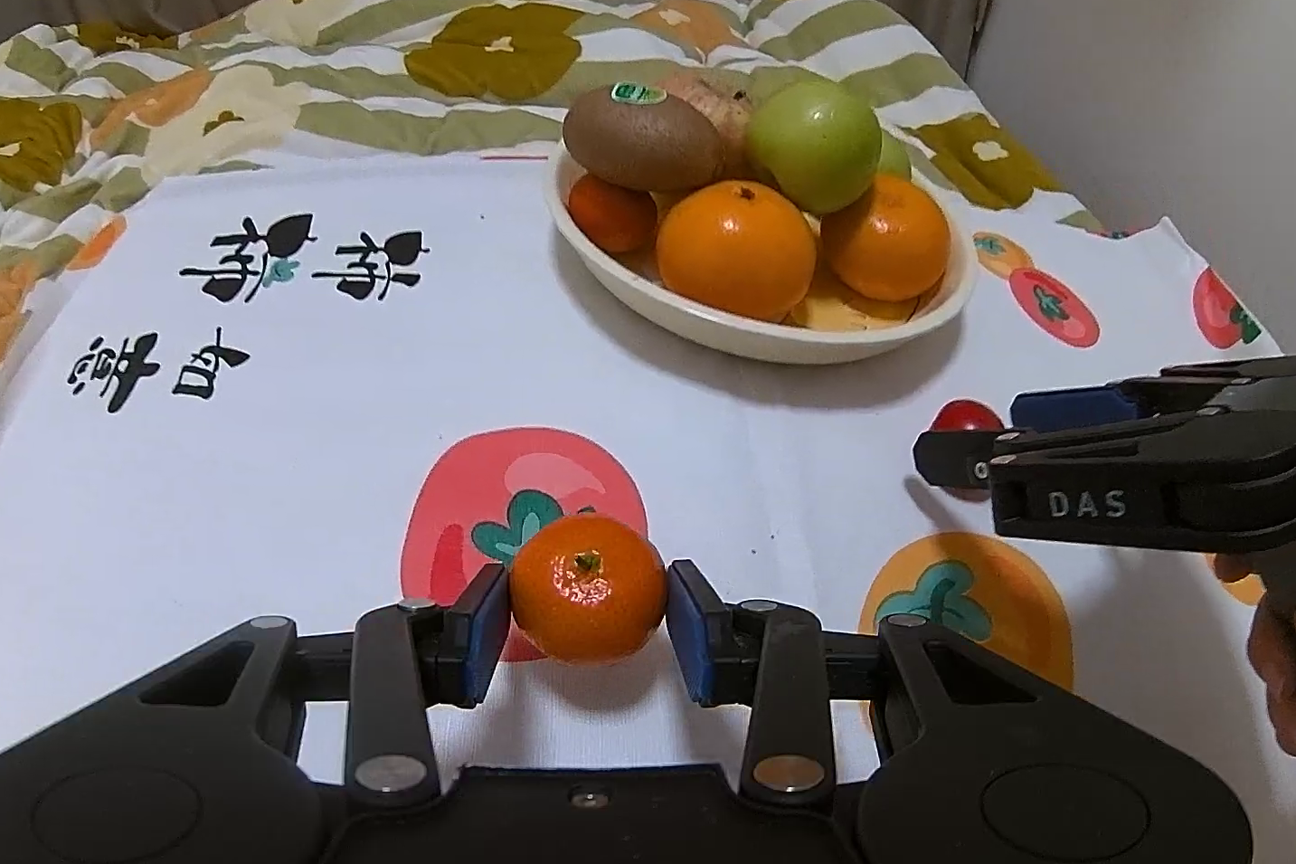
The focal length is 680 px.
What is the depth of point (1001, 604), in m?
0.20
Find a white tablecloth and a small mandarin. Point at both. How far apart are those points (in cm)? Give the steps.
White tablecloth: at (329, 450), depth ~ 22.9 cm
Small mandarin: at (589, 588), depth ~ 13.9 cm
Gap in the image plane ~ 9.6 cm
Depth gap = 22.9 - 13.9 = 9.0 cm
Distance = sqrt(gap in the image plane**2 + depth gap**2) = sqrt(9.6**2 + 9.0**2) = 13.2 cm
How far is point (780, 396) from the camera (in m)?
0.25
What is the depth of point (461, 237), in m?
0.31
